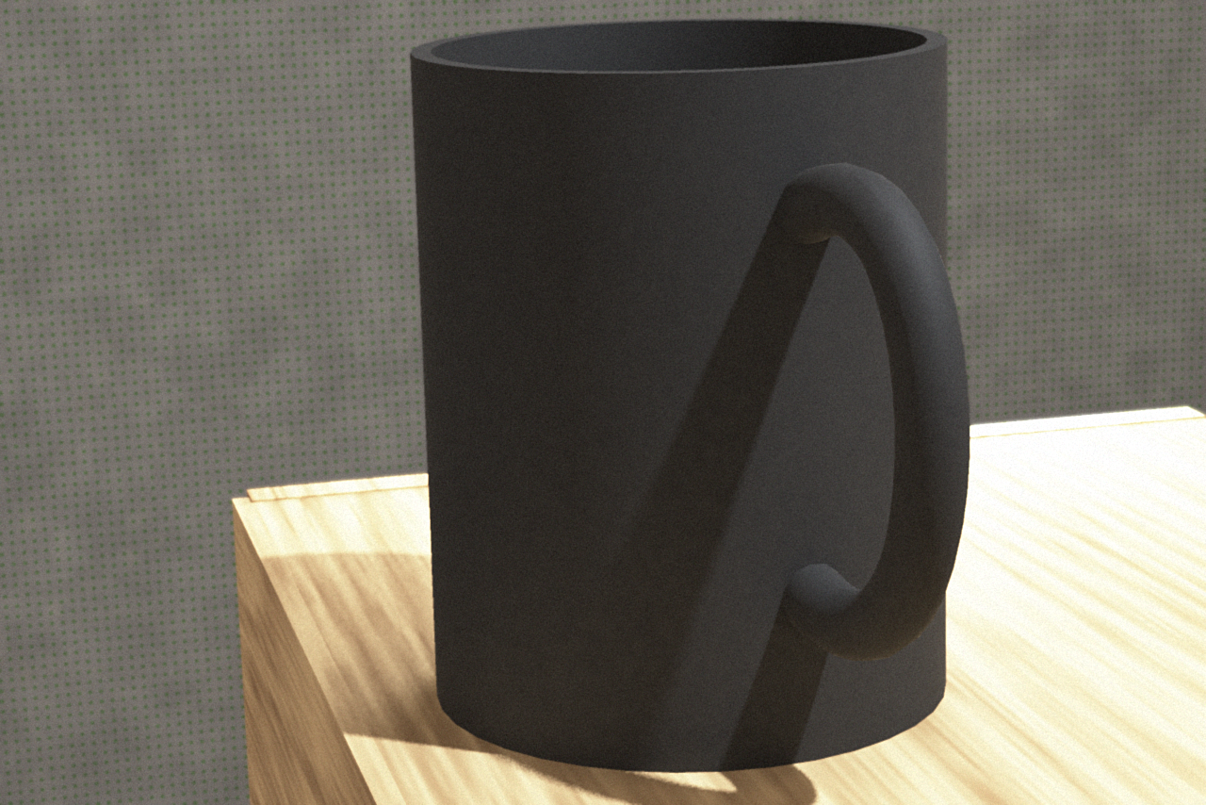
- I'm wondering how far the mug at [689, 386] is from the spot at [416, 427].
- Straight line: 2605 mm.
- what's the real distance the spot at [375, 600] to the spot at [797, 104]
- Looks like 145 mm.
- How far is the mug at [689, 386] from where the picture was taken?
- Looks like 381 mm.
